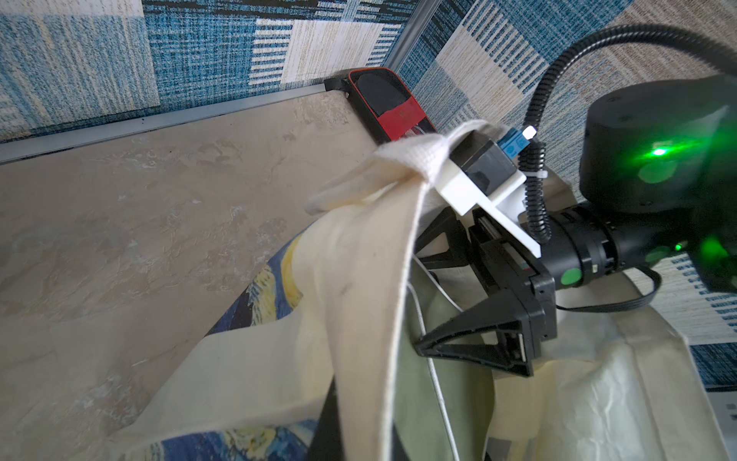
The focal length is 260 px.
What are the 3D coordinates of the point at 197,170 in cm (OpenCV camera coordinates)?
(-20.5, -6.4, 33.2)

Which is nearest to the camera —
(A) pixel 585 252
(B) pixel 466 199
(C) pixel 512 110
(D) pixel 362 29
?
(B) pixel 466 199

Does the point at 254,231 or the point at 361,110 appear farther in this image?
the point at 361,110

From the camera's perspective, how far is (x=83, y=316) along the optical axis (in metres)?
0.229

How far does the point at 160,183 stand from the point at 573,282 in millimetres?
420

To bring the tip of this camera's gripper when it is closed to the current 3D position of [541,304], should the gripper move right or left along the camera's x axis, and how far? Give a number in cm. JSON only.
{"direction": "right", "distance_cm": 12.1}

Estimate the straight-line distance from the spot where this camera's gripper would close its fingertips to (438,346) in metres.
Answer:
0.118

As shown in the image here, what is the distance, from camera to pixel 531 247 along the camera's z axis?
0.181m

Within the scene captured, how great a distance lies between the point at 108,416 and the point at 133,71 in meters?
0.342

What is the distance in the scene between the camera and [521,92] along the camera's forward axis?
547 millimetres

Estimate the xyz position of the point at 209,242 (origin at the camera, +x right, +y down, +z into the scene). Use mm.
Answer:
(-172, 20, 302)

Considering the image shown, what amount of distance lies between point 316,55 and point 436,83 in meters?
0.333

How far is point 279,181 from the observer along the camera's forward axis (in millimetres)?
381

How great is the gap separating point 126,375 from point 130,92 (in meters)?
0.308

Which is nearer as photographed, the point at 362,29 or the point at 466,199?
the point at 466,199

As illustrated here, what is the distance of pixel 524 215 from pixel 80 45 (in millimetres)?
440

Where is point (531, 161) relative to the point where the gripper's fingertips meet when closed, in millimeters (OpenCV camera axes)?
(109, -87, 66)

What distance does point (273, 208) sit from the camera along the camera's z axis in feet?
1.175

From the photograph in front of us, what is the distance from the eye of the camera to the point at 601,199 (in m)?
0.182

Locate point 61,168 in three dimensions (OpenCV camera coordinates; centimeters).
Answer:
(-30.5, -5.3, 26.6)

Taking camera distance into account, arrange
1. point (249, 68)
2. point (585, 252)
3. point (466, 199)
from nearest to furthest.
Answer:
point (466, 199) → point (585, 252) → point (249, 68)

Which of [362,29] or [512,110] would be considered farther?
[512,110]

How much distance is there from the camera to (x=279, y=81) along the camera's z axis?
1.589 feet

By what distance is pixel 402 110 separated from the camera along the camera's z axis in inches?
22.67

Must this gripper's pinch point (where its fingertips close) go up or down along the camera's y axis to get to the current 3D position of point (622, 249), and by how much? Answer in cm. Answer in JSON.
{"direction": "up", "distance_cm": 3.3}

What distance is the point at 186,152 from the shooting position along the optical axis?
1.099ft

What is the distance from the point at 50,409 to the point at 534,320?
360 mm
